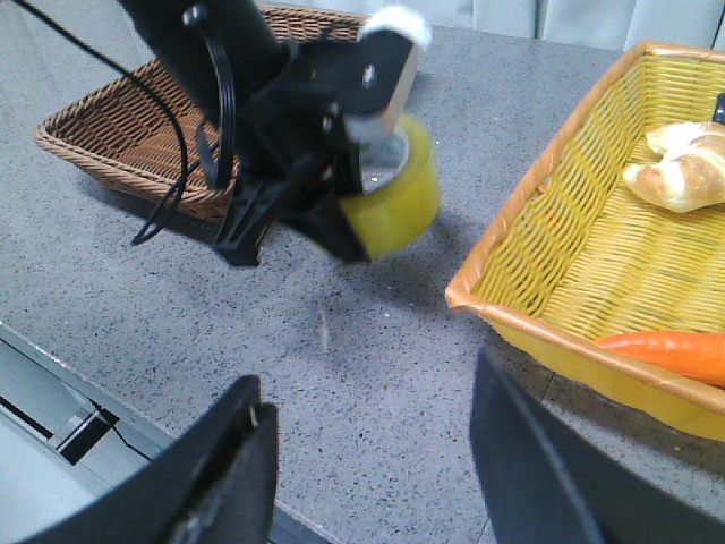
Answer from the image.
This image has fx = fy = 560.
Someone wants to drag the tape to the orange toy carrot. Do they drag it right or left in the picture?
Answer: right
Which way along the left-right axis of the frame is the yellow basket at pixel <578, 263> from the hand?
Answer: right
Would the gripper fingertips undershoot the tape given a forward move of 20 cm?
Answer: yes
